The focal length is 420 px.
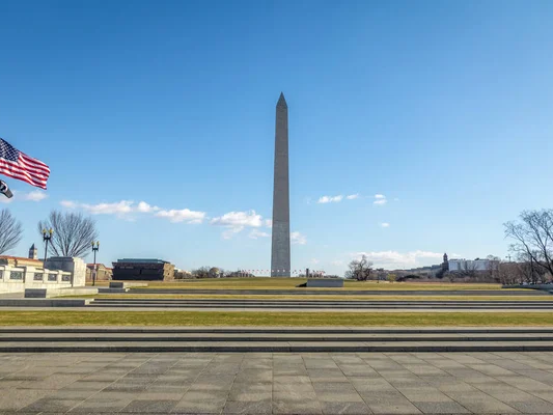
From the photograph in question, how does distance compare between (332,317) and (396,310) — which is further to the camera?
(396,310)

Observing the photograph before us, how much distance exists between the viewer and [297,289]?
31539mm

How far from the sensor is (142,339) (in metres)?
11.1

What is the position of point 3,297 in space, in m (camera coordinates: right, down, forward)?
(-15.84, 5.22, 24.54)

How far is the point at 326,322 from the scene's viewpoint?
14.1 meters

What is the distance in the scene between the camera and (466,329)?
1278cm

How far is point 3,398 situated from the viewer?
20.8 ft

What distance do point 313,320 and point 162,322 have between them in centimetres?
513

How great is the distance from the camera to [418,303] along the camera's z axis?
23.9 m

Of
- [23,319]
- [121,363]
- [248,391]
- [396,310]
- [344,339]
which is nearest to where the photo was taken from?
[248,391]

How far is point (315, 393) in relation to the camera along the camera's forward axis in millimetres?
6762

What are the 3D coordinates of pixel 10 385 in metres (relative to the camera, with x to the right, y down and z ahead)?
(-4.46, 2.99, 7.10)

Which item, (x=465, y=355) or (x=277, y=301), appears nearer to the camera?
(x=465, y=355)

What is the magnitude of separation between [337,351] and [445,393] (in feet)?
13.0

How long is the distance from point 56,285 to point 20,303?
52.5ft

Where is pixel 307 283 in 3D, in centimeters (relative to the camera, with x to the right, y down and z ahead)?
(291, 712, 3930)

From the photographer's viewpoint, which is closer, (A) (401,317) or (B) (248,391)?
(B) (248,391)

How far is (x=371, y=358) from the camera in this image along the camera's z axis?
31.8 ft

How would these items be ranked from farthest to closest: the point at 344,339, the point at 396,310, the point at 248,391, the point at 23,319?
the point at 396,310 > the point at 23,319 > the point at 344,339 > the point at 248,391

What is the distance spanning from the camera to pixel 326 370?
27.6ft

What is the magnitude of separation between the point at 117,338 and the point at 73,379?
3.55m

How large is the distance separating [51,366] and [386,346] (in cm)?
767

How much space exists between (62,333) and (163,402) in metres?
6.72
